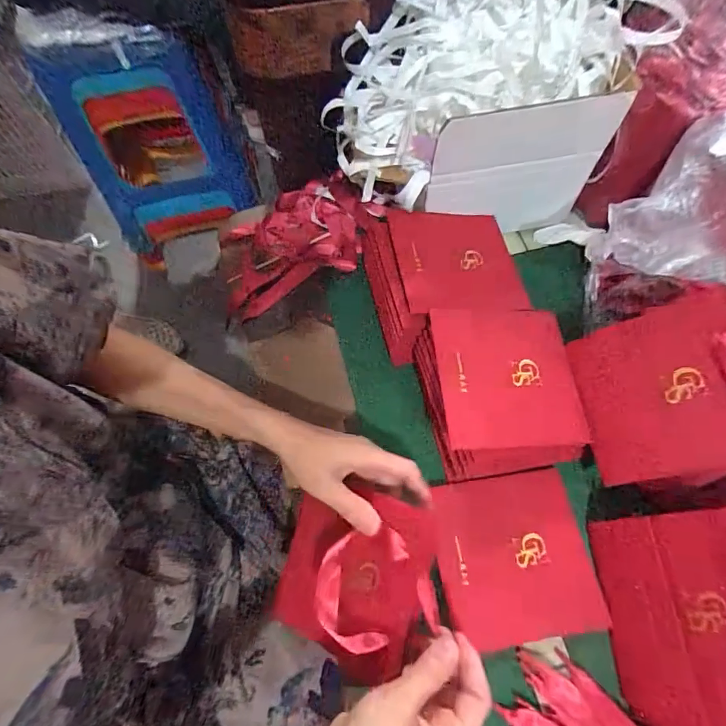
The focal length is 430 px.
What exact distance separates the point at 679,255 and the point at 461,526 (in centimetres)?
30.8

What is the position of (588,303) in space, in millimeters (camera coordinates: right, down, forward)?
(259, -68, 488)

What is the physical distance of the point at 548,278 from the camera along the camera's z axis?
513 mm

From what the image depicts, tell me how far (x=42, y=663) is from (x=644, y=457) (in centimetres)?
47.2

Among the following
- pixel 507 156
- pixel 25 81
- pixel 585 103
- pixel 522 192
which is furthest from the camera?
pixel 25 81

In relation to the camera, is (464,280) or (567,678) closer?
(567,678)

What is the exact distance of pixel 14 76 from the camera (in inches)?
37.32

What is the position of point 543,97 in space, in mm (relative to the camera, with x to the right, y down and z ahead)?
(168, -247, 395)

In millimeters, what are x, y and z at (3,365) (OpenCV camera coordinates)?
(-238, 1, 282)

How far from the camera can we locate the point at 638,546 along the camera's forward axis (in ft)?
1.18

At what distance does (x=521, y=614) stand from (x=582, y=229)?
1.453 ft

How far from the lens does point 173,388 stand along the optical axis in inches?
15.36

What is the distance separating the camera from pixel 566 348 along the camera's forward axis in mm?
423

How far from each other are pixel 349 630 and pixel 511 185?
1.549 feet

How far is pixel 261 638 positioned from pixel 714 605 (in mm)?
442

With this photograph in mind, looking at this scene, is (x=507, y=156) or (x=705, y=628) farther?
(x=507, y=156)

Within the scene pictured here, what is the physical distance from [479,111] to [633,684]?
506mm

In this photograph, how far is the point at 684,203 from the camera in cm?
34.3

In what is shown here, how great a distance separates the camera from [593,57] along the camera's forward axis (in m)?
0.40

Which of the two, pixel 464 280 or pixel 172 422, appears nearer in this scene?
pixel 464 280

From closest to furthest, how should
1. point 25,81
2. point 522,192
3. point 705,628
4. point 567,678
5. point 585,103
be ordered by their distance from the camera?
point 705,628 < point 567,678 < point 585,103 < point 522,192 < point 25,81

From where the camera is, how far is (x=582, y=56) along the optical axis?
40.6cm

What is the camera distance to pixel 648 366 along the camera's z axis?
1.258 feet
